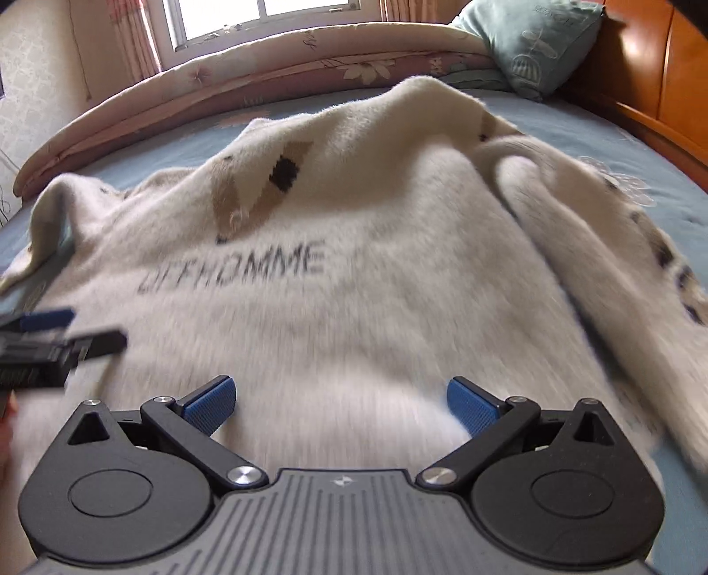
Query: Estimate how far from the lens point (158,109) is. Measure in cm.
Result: ~76.5 cm.
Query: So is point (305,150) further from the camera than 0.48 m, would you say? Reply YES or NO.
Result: NO.
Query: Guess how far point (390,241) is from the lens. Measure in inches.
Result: ~8.6 in.
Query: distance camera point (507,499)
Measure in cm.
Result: ~4.6 cm.
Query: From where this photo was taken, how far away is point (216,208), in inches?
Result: ~10.7 in.
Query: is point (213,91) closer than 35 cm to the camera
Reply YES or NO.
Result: NO.
